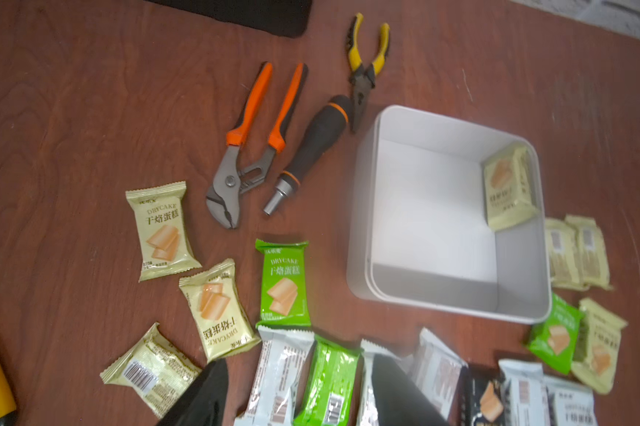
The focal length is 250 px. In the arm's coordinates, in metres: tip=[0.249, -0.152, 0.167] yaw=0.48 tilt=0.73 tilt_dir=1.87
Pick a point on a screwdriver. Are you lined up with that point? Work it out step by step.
Screwdriver: at (313, 148)
Going straight down, the gripper lands at: (278, 320)
Offset right in the picture ≈ 0.032 m
Offset up in the picture ≈ 0.164 m
Picture right, in the arm's axes = (cos(yaw), sin(yaw)) = (cos(0.48), sin(0.48)) = (0.887, 0.462)
Picture up, in the arm's axes = (-sin(yaw), cos(yaw)) = (-0.462, 0.887)
Move = offset right · picture right + offset up · picture up = 0.032 · (0.887, 0.462) + 0.164 · (-0.462, 0.887) = (-0.047, 0.160) m
Target = tip + move = (0.249, -0.152) + (-0.047, 0.160) = (0.202, 0.008) m
Distance to move = √((-0.047)² + 0.160²) = 0.167 m
Lined up (within 0.02 m)? 0.167 ≥ 0.02, so no
